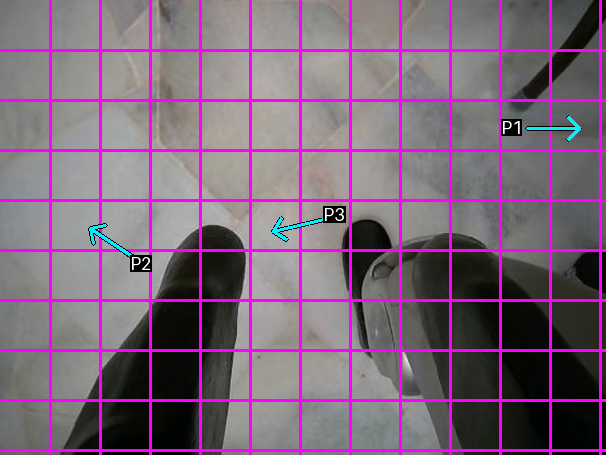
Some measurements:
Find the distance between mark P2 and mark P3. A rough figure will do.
Estimated: 28 centimetres.
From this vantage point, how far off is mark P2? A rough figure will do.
Mark P2 sits about 67 centimetres away.
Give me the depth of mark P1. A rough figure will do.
I'd estimate 62 centimetres.
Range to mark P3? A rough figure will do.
65 centimetres or so.
